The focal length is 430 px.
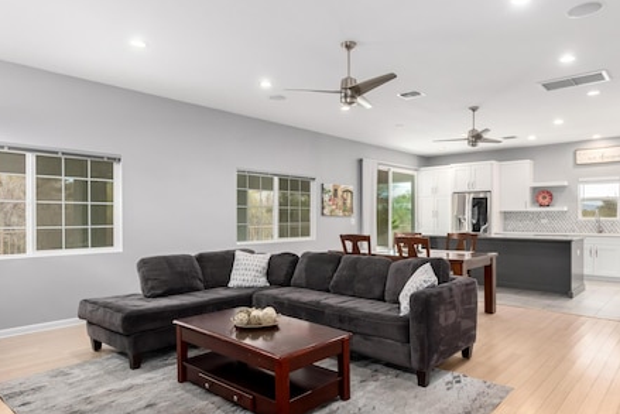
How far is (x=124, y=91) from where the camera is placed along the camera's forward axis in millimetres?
5431

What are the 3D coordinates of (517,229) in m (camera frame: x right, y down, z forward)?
(4.61, 0.51, 9.33)

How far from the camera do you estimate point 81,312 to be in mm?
4024

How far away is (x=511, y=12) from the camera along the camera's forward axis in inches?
129

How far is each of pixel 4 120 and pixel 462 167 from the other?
329 inches

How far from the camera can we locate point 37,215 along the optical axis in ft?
16.0

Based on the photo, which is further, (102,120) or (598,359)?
(102,120)

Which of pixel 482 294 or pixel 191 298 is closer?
pixel 191 298

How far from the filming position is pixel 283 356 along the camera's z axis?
8.17 feet

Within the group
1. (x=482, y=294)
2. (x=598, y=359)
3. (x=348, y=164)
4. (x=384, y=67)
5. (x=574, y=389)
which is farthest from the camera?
(x=348, y=164)

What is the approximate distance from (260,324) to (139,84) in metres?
3.57

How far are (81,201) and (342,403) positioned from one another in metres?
4.00

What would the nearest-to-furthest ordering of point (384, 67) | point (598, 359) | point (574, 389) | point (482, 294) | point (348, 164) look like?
point (574, 389) → point (598, 359) → point (384, 67) → point (482, 294) → point (348, 164)

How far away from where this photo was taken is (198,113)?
20.2 feet

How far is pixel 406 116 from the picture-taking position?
6654 millimetres

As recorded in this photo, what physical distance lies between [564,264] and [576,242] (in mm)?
430

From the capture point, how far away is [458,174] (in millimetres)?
9779

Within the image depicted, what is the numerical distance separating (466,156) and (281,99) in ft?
19.8

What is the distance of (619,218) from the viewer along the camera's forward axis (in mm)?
8118

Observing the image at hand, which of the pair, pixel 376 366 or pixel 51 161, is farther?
pixel 51 161

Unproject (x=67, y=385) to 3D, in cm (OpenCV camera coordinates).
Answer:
(-180, 133, 324)

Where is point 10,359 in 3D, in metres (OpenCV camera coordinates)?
(-2.61, 1.34, 3.83)

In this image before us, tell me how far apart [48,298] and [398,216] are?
7290 millimetres
